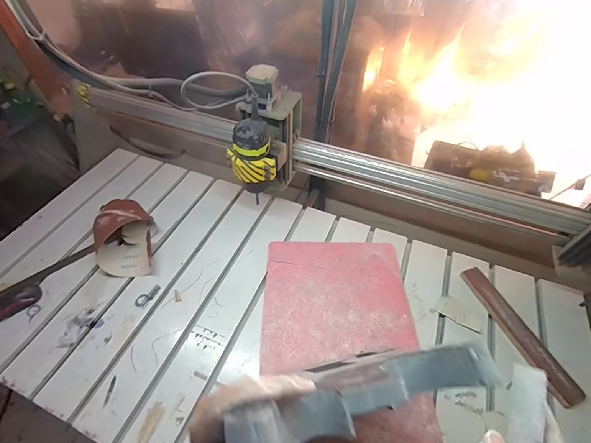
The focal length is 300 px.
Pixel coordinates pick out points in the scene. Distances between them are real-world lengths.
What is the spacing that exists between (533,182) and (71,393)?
123.2 cm

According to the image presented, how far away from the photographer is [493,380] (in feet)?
0.938

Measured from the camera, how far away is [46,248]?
79.2cm

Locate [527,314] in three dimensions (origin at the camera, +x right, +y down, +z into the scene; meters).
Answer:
(0.534, 0.215, 0.714)

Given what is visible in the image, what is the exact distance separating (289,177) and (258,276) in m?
0.278

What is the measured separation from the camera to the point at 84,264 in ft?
2.516

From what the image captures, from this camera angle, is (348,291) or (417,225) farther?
(417,225)

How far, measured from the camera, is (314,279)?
748mm

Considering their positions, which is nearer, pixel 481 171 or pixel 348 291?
pixel 348 291

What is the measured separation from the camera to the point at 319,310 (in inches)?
27.50

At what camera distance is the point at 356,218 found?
1093mm

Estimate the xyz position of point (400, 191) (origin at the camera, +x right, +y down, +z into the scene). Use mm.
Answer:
(257, -72, 758)

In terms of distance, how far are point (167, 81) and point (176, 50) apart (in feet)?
4.039

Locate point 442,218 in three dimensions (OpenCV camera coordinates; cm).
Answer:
(48.5, -0.8, 102.1)

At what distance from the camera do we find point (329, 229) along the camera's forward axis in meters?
0.862

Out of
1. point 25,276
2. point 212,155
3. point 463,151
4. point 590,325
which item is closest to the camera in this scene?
point 590,325

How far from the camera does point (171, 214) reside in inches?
34.82

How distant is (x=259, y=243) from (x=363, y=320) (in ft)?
1.092

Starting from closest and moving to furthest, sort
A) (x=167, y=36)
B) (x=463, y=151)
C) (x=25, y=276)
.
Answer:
(x=25, y=276), (x=463, y=151), (x=167, y=36)

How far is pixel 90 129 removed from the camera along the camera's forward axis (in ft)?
3.103

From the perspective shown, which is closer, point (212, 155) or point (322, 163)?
point (322, 163)

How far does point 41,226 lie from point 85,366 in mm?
465

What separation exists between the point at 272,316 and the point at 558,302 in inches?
26.41
